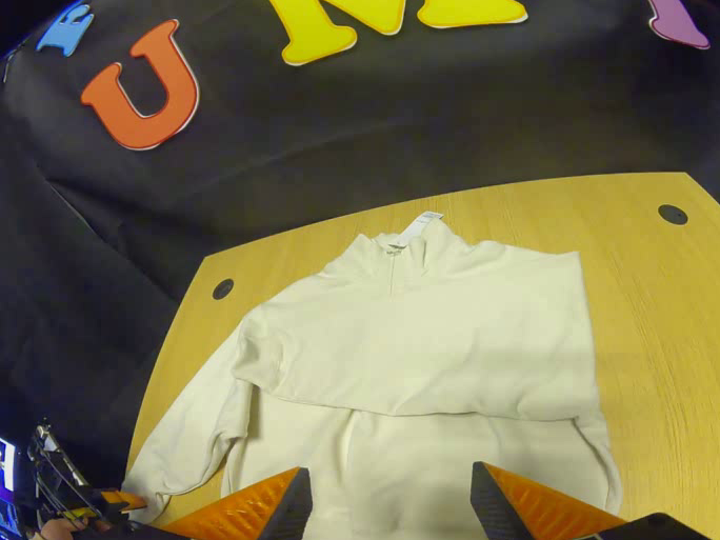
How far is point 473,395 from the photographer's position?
0.307 metres

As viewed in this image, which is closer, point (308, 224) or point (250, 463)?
point (250, 463)

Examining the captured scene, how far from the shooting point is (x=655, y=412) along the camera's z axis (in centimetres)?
22.0

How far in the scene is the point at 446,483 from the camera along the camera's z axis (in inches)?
10.17

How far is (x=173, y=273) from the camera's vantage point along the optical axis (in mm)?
913

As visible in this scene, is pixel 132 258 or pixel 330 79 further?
pixel 132 258

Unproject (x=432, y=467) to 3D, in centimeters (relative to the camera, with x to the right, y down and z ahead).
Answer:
(7.0, 22.2, 27.7)

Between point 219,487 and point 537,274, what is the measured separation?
0.551 metres

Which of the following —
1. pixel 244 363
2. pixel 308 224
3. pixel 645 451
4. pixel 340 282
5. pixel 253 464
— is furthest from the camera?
pixel 308 224

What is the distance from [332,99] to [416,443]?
0.577 meters

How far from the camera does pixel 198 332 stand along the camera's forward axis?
632mm

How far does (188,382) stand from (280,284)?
27.2cm

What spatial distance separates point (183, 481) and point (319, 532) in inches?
9.85

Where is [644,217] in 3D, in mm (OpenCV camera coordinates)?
(466, -125, 412)

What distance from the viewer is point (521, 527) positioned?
0.068m

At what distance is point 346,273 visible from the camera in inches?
21.95

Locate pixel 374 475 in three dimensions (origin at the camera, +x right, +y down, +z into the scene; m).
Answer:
(0.010, 0.235, 0.285)

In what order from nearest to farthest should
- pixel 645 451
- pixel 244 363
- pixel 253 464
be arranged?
pixel 645 451, pixel 253 464, pixel 244 363

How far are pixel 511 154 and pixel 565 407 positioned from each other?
0.485m

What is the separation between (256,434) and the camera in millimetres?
395

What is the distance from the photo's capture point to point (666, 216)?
39.3 centimetres

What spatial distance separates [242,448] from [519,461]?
0.353 m
